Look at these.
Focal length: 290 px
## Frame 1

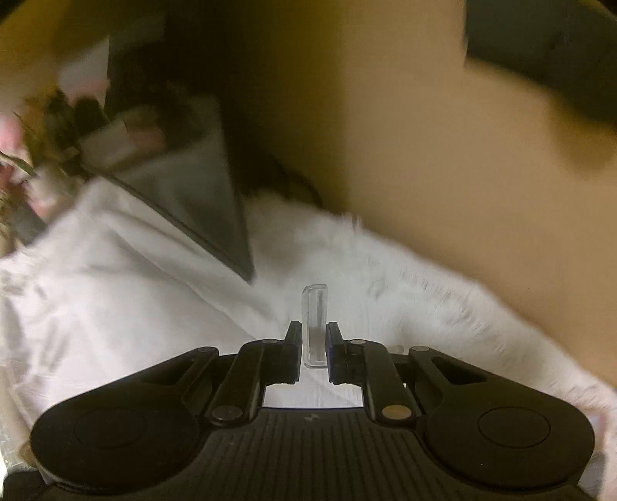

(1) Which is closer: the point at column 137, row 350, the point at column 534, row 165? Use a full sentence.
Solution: Between the point at column 137, row 350 and the point at column 534, row 165, the one closer to the camera is the point at column 534, row 165.
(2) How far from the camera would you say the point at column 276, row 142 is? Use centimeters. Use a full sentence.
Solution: The point at column 276, row 142 appears at a camera distance of 35.6 cm.
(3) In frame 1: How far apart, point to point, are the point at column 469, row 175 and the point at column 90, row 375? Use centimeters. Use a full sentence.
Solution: Measured in 3D, the distance from the point at column 469, row 175 to the point at column 90, row 375 is 53.0 cm.
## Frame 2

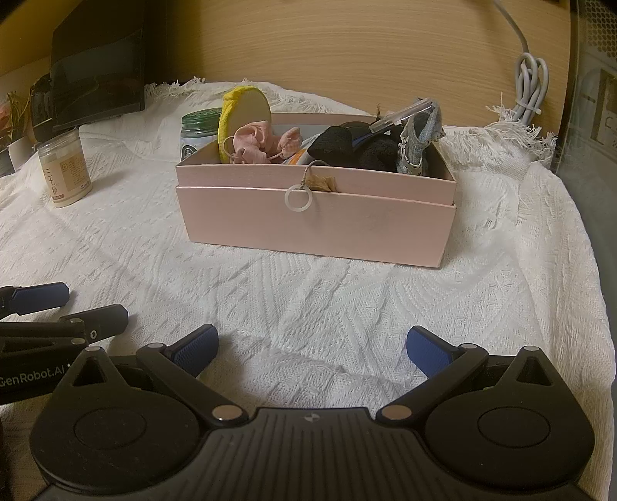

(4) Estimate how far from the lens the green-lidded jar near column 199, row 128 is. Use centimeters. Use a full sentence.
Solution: The green-lidded jar near column 199, row 128 appears at a camera distance of 27.4 cm.
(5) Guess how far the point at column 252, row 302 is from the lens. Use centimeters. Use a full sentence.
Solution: The distance between the lens and the point at column 252, row 302 is 17.3 cm.
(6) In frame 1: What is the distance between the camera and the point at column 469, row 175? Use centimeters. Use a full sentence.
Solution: Seen from the camera, the point at column 469, row 175 lies at a depth of 22.1 cm.
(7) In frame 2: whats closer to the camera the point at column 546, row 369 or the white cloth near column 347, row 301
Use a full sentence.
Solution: Comparing the point at column 546, row 369 with the white cloth near column 347, row 301, the nearer to the camera is the point at column 546, row 369.
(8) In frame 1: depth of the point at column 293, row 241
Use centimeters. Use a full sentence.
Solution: The distance between the lens and the point at column 293, row 241 is 33.7 cm.
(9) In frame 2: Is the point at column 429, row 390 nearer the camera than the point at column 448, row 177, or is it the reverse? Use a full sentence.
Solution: Comparing the point at column 429, row 390 and the point at column 448, row 177, the smaller distance from the camera belongs to the point at column 429, row 390.
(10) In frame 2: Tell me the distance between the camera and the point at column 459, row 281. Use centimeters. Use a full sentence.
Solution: The point at column 459, row 281 is at a depth of 18.4 cm.
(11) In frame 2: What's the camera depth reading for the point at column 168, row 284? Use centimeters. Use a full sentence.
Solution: The distance between the lens and the point at column 168, row 284 is 18.3 cm.
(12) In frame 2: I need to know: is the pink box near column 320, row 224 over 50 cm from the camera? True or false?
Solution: False.
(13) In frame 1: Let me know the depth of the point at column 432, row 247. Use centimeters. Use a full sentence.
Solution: The point at column 432, row 247 sits 30.1 cm from the camera.
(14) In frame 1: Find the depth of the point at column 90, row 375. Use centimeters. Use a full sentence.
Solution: The camera's distance to the point at column 90, row 375 comes out to 30.4 cm.
